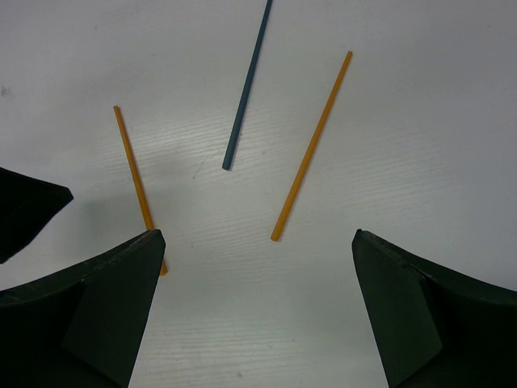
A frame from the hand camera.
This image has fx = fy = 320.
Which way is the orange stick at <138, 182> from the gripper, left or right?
left

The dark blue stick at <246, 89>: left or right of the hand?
left

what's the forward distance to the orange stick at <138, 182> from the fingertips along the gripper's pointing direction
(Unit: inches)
5.6

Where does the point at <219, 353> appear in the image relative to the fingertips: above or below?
below

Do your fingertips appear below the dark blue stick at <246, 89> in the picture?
yes

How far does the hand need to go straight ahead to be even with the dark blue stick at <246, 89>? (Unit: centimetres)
19.6

